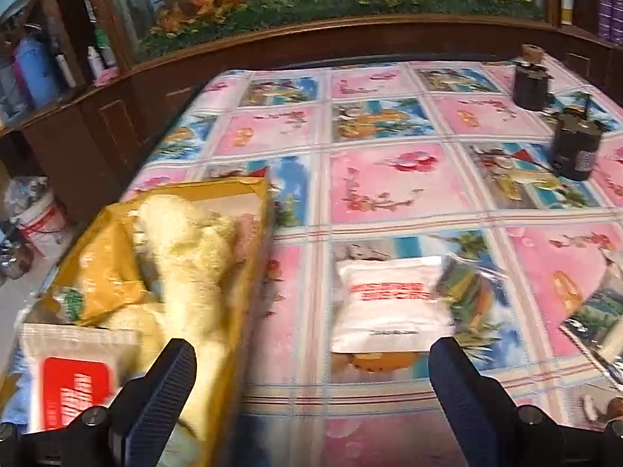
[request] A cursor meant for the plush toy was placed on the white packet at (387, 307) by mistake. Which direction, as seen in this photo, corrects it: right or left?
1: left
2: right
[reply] 1
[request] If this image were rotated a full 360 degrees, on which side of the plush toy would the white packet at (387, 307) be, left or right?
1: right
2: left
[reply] 1
